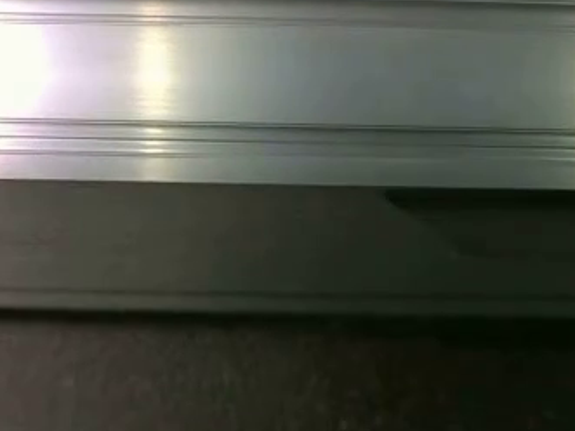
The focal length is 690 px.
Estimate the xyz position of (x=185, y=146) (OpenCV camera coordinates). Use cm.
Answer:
(-3.8, -2.6, 25.9)

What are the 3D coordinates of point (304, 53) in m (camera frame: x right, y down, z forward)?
(0.006, -0.059, 0.245)

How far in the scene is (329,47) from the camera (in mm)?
244

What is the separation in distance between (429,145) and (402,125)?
0.012 metres

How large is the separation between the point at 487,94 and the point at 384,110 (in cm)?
3.8

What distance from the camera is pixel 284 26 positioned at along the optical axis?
0.799 ft

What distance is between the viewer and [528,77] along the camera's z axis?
24.2 cm

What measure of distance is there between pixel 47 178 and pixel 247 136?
7.7 cm

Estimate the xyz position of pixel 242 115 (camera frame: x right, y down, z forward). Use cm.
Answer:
(-1.6, -3.7, 25.2)

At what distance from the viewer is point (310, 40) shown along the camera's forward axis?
9.61 inches

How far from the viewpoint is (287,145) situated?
25.5cm

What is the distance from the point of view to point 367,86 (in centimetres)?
24.7

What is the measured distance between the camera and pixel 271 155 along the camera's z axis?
257mm

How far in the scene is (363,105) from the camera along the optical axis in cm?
24.9

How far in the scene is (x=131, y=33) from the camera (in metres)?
0.248

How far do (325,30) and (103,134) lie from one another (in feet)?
0.297
